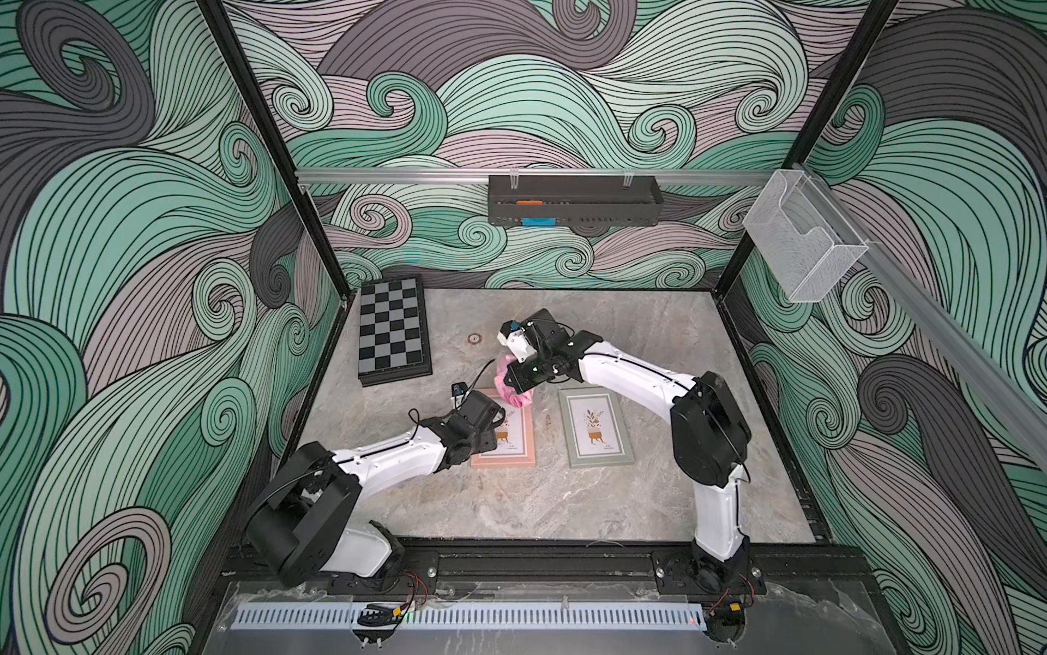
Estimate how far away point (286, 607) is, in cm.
71.3
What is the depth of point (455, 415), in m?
0.706
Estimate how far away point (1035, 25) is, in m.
0.526
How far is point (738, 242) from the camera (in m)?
1.143
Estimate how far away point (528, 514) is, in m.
0.820
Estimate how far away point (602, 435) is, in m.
0.921
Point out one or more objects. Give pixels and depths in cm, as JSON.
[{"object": "black white chessboard", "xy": [393, 339], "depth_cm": 106.7}, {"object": "white slotted cable duct", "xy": [334, 615], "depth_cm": 71.1}]
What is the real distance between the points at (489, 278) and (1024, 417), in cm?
107.4
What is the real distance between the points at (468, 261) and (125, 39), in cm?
76.8
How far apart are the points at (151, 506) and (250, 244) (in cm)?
50.4
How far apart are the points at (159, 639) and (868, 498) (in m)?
1.261
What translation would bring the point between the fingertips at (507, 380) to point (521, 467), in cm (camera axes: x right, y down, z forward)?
3.2, 19.0, -2.0
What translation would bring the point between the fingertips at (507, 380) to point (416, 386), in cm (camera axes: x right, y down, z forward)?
-23.6, 3.0, 11.2
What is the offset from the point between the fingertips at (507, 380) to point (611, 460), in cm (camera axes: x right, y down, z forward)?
23.5, 17.7, -1.2
